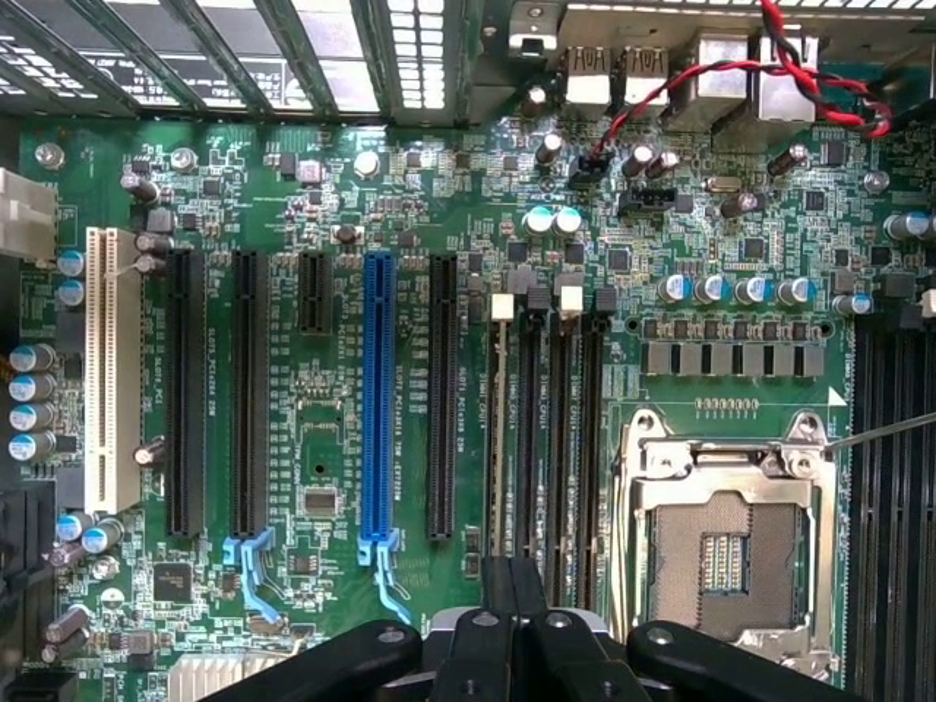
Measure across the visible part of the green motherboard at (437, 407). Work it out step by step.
Physical size ≈ 26.3 cm
Endpoints: (57, 411), (849, 404)
Size in the image = √((849 - 57)² + (411 - 404)²) = 792 px
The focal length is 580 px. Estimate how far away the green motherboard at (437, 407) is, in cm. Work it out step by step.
Depth = focal length · physical size / size in the image = 580 · 26.3 / 792 = 19.3 cm
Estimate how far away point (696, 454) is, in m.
0.191
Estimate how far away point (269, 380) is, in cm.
18.7
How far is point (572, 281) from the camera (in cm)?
18.5
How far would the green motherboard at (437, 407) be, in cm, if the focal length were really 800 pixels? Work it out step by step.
Depth = focal length · physical size / size in the image = 800 · 26.3 / 792 = 26.6 cm
